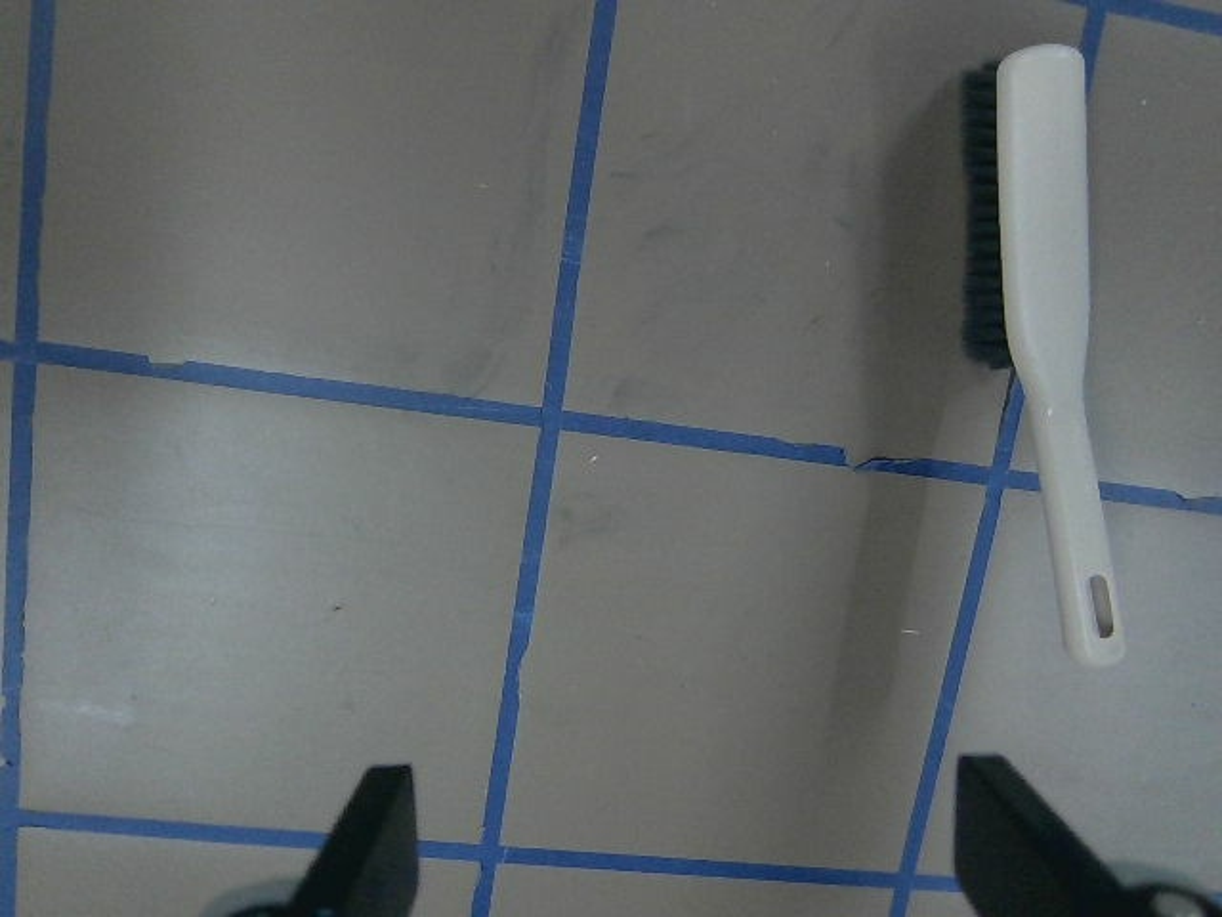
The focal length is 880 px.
[request] check: width of the handle near <1093, 629> < 3.9 cm?
[reply] Yes.
[request] What is the length of the handle near <1093, 629> at its widest or tallest, whichever is longer in cm? Just the number.
[reply] 11.9
